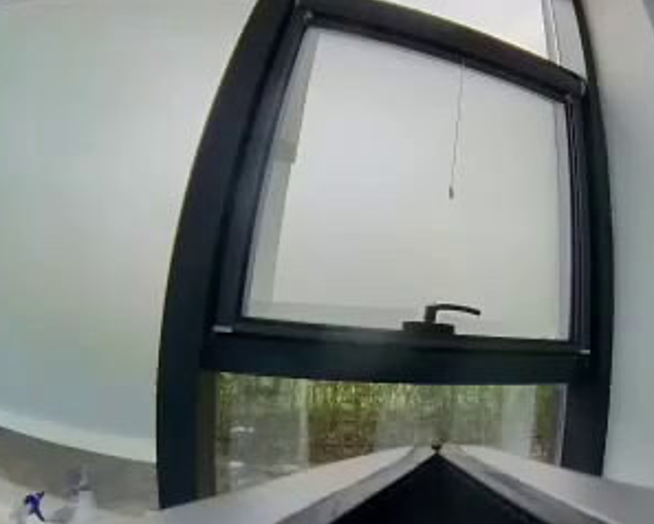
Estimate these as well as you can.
the spot at 498,340 depth (from camera) (cm) = 64.4
the spot at 287,293 depth (from camera) (cm) = 70.4
the spot at 452,58 depth (from camera) (cm) = 80.1
the spot at 190,142 depth (from camera) (cm) = 79.6
the spot at 551,14 depth (from camera) (cm) = 95.6
the spot at 177,342 depth (from camera) (cm) = 58.5
the spot at 168,381 depth (cm) = 57.2
